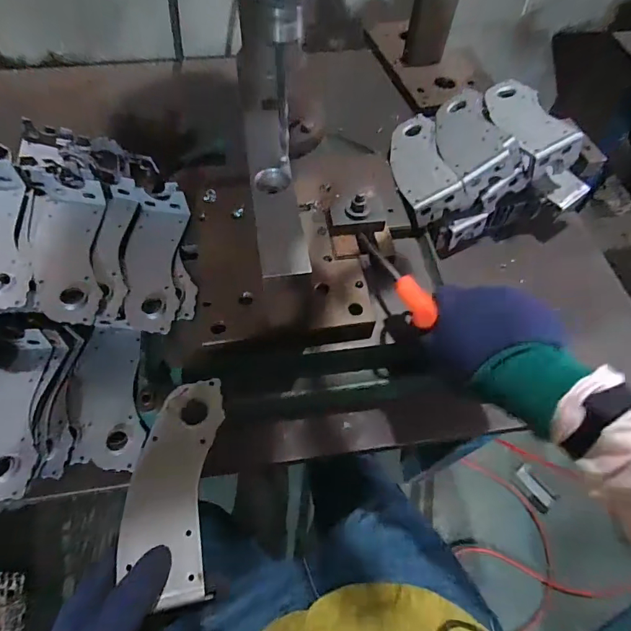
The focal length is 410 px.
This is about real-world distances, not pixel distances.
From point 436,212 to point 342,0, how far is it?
0.917 metres

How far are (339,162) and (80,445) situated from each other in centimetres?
47.8

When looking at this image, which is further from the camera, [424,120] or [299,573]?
[424,120]

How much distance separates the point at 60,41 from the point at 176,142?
0.765m

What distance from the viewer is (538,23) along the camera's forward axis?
1.225 meters

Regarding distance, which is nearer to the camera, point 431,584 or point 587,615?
point 431,584

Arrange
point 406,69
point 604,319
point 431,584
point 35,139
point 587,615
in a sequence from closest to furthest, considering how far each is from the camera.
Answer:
point 431,584 → point 604,319 → point 35,139 → point 406,69 → point 587,615

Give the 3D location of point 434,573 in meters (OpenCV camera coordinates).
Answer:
(0.134, 0.291, 0.450)

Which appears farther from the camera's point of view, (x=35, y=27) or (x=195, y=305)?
(x=35, y=27)

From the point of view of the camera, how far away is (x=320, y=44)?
3.916 feet

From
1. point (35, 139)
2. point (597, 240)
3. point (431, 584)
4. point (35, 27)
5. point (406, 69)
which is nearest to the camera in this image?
point (431, 584)

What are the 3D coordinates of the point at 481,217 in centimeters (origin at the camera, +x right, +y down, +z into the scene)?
(22.5, -13.2, 56.6)

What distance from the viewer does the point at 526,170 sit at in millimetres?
546

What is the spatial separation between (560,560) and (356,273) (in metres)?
1.042

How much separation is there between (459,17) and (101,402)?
52.11 inches

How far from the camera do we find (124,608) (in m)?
0.267

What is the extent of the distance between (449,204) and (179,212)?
1.110ft

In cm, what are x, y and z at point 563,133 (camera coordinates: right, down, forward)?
(30.7, -22.5, 52.5)

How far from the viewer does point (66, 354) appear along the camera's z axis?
0.464 meters

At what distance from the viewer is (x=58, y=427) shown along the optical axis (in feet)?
1.414

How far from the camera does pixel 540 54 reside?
1290mm

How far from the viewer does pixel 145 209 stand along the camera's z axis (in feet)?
1.653

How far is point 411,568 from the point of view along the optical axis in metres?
0.453
